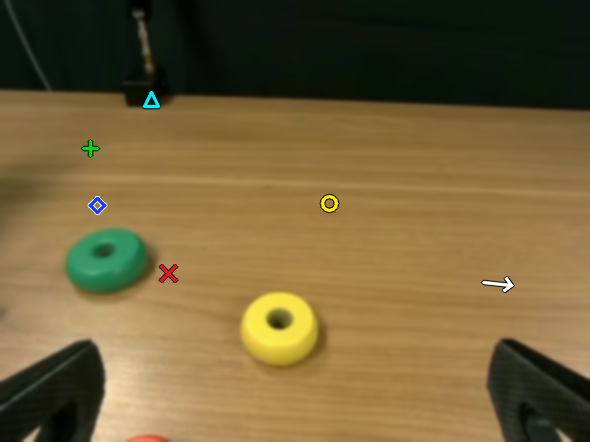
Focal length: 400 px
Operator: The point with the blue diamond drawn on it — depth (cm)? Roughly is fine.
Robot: 38
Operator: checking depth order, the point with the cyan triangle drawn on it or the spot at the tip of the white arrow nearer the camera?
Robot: spot at the tip of the white arrow
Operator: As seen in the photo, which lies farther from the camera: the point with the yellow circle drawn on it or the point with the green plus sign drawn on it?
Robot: point with the green plus sign drawn on it
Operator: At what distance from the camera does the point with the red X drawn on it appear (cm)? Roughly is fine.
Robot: 31
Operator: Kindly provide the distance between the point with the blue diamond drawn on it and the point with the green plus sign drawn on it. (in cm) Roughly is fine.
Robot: 12
